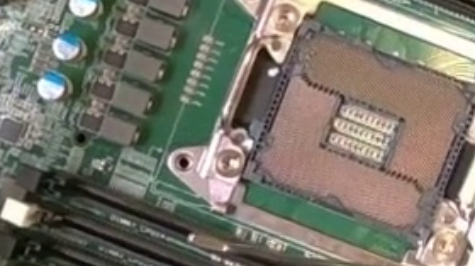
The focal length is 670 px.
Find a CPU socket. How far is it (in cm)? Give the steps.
Location: (407, 148)
Endpoints: (319, 252), (410, 18)
Span in the image = √((410 - 319)² + (252 - 18)²) = 251 px
Actual span ≈ 7.7 cm
Distance from the camera = focal length × actual span / span in the image = 670 × 7.7 / 251 = 20.6 cm
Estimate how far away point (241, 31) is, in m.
0.204
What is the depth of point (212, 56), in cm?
20.4
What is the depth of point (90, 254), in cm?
20.4
